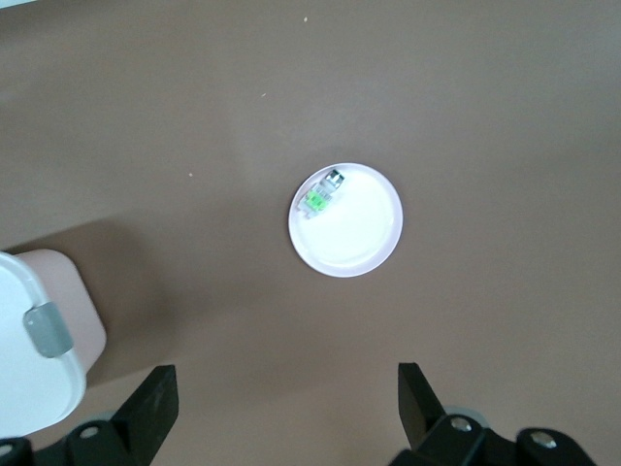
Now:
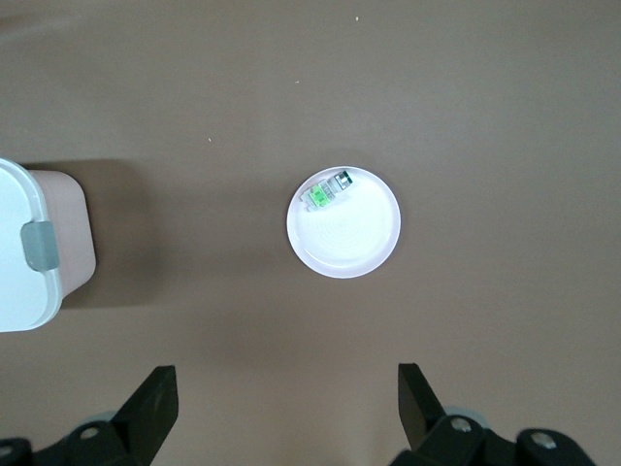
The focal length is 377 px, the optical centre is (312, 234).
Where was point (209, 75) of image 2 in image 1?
[173, 110]
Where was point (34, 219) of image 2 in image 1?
[35, 305]
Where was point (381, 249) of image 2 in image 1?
[388, 236]
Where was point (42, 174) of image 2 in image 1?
[27, 255]
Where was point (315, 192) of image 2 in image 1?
[311, 198]
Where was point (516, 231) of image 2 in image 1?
[509, 183]
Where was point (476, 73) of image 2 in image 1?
[433, 43]
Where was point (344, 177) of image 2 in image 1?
[336, 175]
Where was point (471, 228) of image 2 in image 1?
[467, 192]
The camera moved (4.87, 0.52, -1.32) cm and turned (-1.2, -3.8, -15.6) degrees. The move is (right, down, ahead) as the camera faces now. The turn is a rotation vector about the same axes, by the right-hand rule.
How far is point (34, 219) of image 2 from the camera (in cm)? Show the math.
Same point in image 1: (35, 305)
Lens distortion: small
Corrected for the turn = (35, 305) rotated by (1.2, 3.8, 15.6) degrees = (65, 224)
Disparity in x = 65 - 34 = 31 px
Pixels from centre = 65 - 312 = -247 px
Depth = (focal length * move right - pixels from centre * move ahead) / disparity = (377 * 4.87 - (-247) * (-1.32)) / 31 = (1835.99 - 326.04) / 31 = 1509.95 / 31 = 48.7 cm
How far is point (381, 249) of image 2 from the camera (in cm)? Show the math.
Same point in image 1: (388, 236)
Lens distortion: small
Corrected for the turn = (388, 236) rotated by (1.2, 3.8, 15.6) degrees = (412, 252)
Disparity in x = 412 - 381 = 31 px
Pixels from centre = 412 - 312 = 100 px
Depth = (focal length * move right - pixels from centre * move ahead) / disparity = (377 * 4.87 - 100 * (-1.32)) / 31 = (1835.99 - (-132)) / 31 = 1967.99 / 31 = 63.5 cm
